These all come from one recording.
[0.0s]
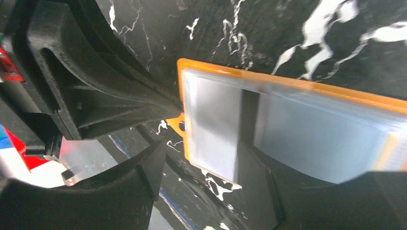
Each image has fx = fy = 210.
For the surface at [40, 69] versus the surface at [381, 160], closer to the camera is the surface at [40, 69].
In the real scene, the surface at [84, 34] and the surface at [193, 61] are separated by 0.075 meters, point to point.
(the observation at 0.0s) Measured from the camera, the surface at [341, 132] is 0.111 meters away.
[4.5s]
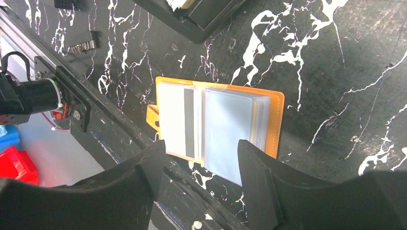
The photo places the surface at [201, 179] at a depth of 0.273 meters.
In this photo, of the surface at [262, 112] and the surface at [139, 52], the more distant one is the surface at [139, 52].
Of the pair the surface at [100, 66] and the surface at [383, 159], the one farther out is the surface at [100, 66].
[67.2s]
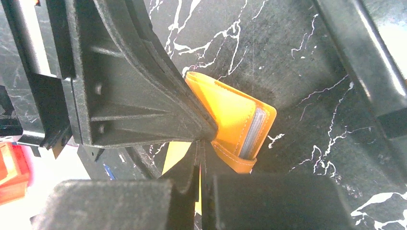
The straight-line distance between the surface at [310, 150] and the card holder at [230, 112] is 0.061 meters.
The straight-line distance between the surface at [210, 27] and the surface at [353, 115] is 0.123 meters.
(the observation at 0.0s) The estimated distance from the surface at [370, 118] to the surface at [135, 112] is 0.147 meters.
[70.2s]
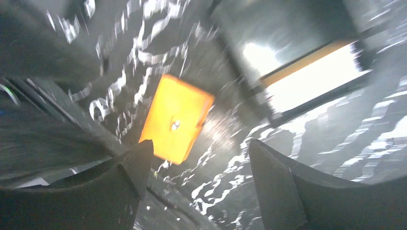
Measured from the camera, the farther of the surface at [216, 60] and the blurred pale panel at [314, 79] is the surface at [216, 60].
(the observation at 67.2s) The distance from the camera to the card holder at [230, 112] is 0.142 meters.
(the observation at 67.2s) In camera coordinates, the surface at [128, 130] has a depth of 0.134 meters.
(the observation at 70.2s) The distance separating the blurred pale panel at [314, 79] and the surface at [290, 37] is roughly 0.077 meters.
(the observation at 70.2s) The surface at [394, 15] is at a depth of 0.251 meters.
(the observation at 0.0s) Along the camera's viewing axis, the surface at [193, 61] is 0.160 meters out.
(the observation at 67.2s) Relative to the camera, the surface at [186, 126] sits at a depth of 0.137 meters.
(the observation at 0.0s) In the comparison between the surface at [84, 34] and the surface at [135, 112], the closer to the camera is the surface at [84, 34].
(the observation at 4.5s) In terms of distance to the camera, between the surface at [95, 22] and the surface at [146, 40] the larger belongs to the surface at [95, 22].
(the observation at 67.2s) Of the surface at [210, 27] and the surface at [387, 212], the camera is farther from the surface at [210, 27].
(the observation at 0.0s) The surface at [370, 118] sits 0.102 meters from the camera.
